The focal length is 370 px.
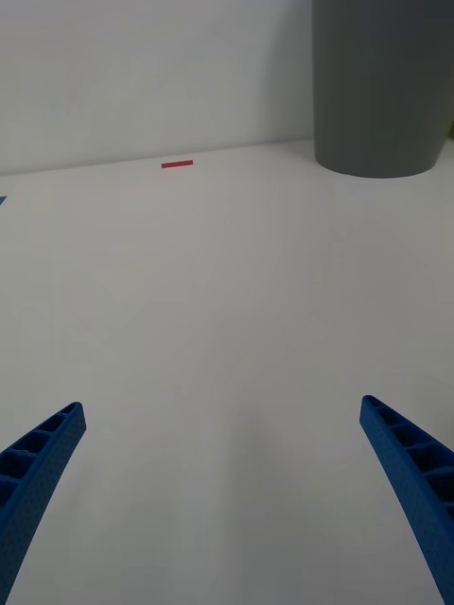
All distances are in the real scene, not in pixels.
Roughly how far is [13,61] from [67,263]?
32.1 cm

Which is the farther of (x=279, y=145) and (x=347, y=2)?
(x=279, y=145)

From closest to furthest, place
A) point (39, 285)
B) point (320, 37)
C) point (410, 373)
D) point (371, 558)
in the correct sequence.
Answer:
point (371, 558)
point (410, 373)
point (39, 285)
point (320, 37)

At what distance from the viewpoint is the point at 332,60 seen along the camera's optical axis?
39.5 cm

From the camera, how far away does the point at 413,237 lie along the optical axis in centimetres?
33.9

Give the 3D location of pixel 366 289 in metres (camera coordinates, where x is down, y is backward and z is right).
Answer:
(-0.011, -0.288, 0.109)

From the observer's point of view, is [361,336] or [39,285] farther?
[39,285]

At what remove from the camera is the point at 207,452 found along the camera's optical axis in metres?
0.195

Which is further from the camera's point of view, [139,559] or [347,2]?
[347,2]

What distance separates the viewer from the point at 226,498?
176 millimetres

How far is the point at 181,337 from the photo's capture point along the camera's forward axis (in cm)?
26.4

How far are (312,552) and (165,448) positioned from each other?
0.086m

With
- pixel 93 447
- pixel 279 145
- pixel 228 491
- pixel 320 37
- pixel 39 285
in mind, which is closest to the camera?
pixel 228 491

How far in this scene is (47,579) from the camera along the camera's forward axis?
157 millimetres

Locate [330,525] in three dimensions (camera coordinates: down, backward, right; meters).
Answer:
(0.099, -0.165, 0.047)

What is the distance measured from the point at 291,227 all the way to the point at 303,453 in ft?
0.781

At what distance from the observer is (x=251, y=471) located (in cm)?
18.6

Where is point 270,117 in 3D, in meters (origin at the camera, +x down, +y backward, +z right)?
(-0.276, -0.547, 0.067)

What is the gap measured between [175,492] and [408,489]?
0.117 meters

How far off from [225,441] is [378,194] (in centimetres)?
33.5

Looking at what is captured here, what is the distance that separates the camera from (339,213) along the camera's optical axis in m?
0.386

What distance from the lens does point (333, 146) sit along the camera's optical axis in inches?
17.85

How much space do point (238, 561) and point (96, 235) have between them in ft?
1.070
